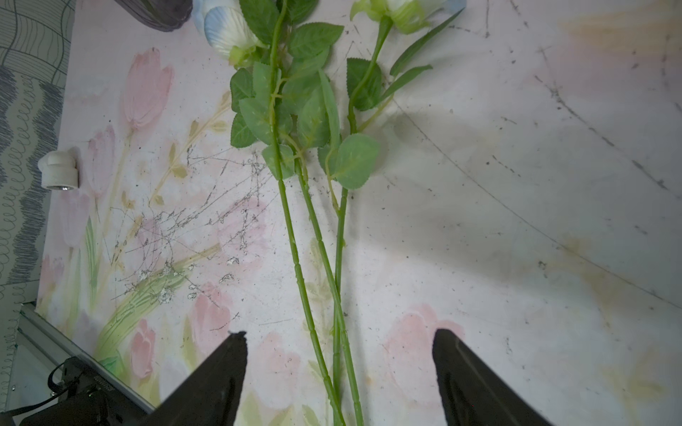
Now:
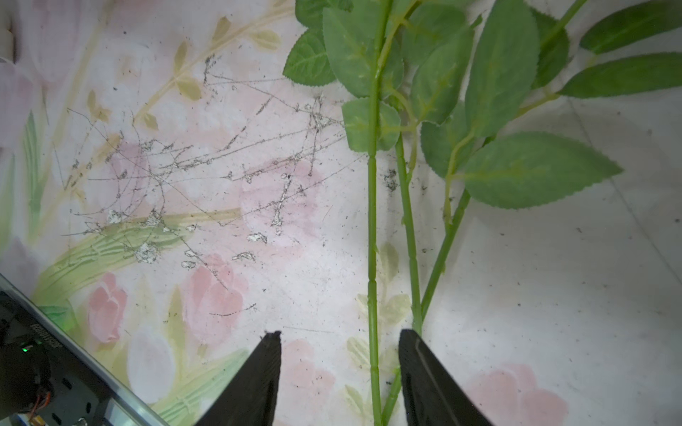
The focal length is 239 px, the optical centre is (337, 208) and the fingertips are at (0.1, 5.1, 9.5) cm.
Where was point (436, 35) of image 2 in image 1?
[308, 94]
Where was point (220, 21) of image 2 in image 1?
[192, 123]
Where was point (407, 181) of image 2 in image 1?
[308, 189]
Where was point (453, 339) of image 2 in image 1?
[371, 298]
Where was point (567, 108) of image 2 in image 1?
[399, 111]
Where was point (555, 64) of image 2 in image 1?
[378, 89]
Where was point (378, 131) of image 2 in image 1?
[283, 163]
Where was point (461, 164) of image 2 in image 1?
[332, 168]
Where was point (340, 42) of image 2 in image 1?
[251, 116]
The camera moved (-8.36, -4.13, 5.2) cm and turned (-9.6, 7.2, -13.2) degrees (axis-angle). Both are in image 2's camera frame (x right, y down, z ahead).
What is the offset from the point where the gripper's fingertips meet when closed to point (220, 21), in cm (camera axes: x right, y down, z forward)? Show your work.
Same point in image 1: (192, 123)
Lens distortion: small
Corrected for the turn = (192, 123) rotated by (9.6, -7.2, 13.2) degrees = (164, 22)
Disparity in x = 164 - 220 = -56 px
Pixels from centre = 164 - 337 = -173 px
Depth = (focal length × move right - pixels from centre × move ahead) / disparity = (239 × (-8.36) - (-173) × 5.2) / (-56) = (-1998.04 - (-899.6)) / (-56) = -1098.44 / (-56) = 19.6 cm
Right of the camera ≈ -9.7 cm
Down from the camera ≈ -14.3 cm
Offset = (right, down, depth) - fingertips = (-9.7, -14.3, 19.6) - (0.1, 5.1, 9.5) = (-9.8, -19.4, 10.1) cm
Between the fingers? no
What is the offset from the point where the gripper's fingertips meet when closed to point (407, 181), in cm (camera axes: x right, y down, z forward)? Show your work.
Same point in image 1: (308, 189)
Lens distortion: small
Corrected for the turn = (308, 189) rotated by (9.6, -7.2, 13.2) degrees = (286, 137)
Disparity in x = 286 - 407 = -121 px
Pixels from centre = 286 - 337 = -51 px
Depth = (focal length × move right - pixels from centre × move ahead) / disparity = (239 × (-8.36) - (-51) × 5.2) / (-121) = (-1998.04 - (-265.2)) / (-121) = -1732.84 / (-121) = 14.3 cm
Right of the camera = (x - centre x) × depth / focal length = (407 - 337) × 14.3 / 239 = 4.2 cm
Down from the camera = (y - centre y) × depth / focal length = (181 - 208) × 14.3 / 239 = -1.6 cm
Offset = (right, down, depth) - fingertips = (4.2, -1.6, 14.3) - (0.1, 5.1, 9.5) = (4.1, -6.7, 4.8) cm
Between the fingers? no
